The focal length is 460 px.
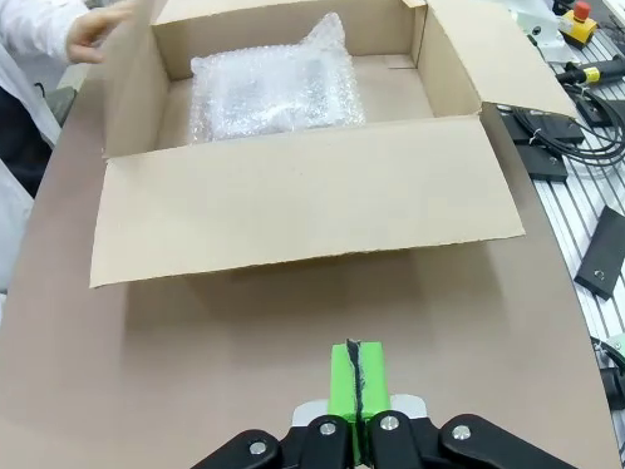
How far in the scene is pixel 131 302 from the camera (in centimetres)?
41.6

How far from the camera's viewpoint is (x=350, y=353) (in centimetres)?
13.9

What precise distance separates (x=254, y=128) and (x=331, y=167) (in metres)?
0.116

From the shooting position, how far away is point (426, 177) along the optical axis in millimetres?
351

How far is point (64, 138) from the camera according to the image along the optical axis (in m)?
0.566

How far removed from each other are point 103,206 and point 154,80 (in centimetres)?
25.2

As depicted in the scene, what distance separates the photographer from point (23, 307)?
418mm

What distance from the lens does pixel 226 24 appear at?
21.48 inches

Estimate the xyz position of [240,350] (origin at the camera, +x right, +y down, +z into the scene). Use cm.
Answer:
(-6.3, 10.1, 38.4)

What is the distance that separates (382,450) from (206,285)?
0.350 m

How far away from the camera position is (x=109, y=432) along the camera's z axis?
345 mm

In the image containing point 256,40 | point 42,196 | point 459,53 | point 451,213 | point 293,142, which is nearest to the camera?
point 451,213

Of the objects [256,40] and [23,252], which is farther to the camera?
[256,40]

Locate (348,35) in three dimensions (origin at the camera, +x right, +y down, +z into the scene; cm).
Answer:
(4.8, -27.2, 57.9)

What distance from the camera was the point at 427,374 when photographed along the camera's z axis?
0.359 metres

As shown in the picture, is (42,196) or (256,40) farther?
(256,40)

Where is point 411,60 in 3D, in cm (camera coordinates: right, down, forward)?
(13.7, -24.5, 59.7)

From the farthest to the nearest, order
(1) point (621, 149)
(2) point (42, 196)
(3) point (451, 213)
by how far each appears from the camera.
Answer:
1. (1) point (621, 149)
2. (2) point (42, 196)
3. (3) point (451, 213)

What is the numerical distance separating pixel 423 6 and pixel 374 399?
1.715ft

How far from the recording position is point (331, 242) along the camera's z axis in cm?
32.3

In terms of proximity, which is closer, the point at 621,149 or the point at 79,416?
the point at 79,416

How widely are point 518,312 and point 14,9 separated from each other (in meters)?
0.764

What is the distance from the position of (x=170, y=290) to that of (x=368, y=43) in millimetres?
420
